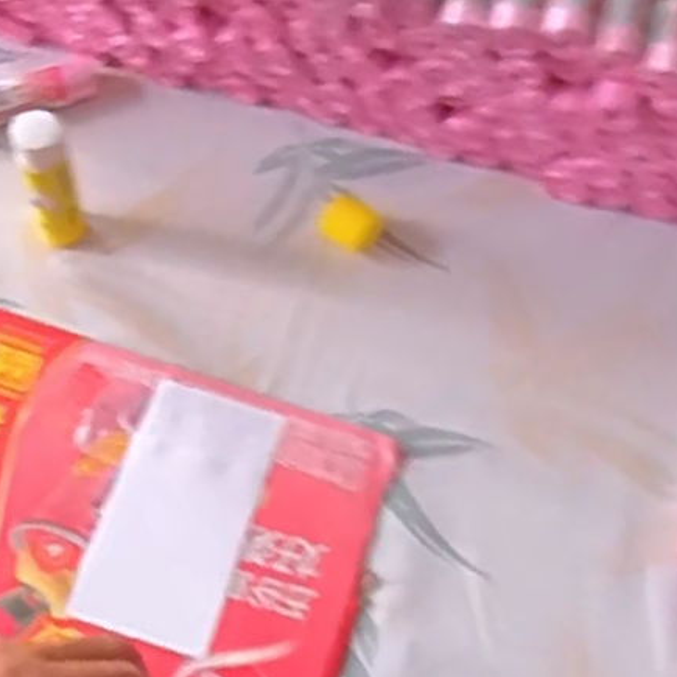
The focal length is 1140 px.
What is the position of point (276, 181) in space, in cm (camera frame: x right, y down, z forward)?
(-4.2, -10.6, 76.4)

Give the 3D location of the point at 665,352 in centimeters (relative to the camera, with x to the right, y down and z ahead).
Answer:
(19.8, 0.8, 70.7)

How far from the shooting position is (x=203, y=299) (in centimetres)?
71.7

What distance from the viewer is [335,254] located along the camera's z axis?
723 millimetres

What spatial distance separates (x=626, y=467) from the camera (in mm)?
668

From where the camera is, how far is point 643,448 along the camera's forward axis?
0.673m

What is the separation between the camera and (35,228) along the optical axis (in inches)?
28.75

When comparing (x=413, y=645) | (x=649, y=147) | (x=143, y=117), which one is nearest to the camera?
(x=413, y=645)

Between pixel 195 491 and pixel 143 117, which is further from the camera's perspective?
pixel 143 117

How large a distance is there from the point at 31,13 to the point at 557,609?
20.61 inches

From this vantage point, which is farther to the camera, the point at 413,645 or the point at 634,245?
the point at 634,245

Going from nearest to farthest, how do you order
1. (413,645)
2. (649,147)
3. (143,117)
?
1. (413,645)
2. (649,147)
3. (143,117)

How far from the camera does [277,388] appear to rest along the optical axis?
685 millimetres

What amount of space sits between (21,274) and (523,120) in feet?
1.088

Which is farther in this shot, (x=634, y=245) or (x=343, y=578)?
(x=634, y=245)

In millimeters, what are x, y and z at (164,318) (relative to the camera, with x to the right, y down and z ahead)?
(-109, -13, 708)

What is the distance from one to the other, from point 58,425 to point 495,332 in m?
0.274

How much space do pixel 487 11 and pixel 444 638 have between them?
0.353 metres

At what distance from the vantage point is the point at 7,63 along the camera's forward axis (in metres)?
0.811

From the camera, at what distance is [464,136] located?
741 millimetres

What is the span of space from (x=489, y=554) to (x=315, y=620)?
0.104 meters

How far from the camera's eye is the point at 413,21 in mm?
673

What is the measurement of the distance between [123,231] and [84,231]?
26mm
